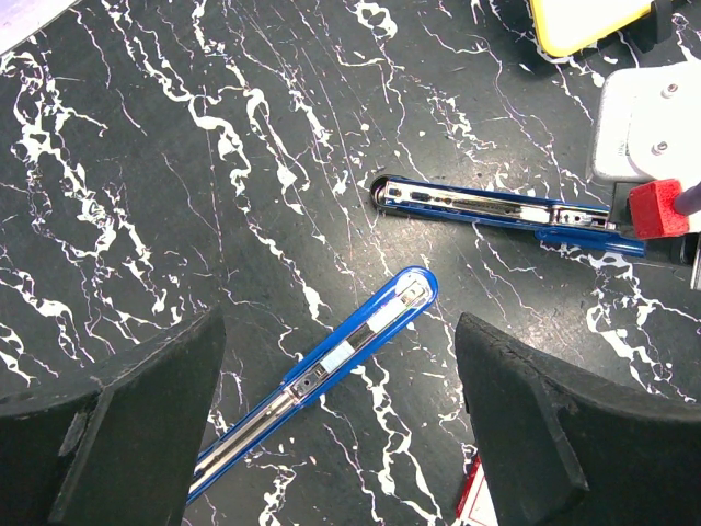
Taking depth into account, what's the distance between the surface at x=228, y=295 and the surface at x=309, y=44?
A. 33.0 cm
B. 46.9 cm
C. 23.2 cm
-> C
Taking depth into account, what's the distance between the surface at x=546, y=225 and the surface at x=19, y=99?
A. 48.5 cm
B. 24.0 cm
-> A
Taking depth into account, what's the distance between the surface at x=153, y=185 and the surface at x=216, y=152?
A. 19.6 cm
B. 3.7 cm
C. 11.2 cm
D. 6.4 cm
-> D
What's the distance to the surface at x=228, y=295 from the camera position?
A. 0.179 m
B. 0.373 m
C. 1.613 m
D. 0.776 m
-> B
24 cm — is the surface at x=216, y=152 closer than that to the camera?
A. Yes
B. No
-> B
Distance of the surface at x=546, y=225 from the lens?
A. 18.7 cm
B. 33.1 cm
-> B
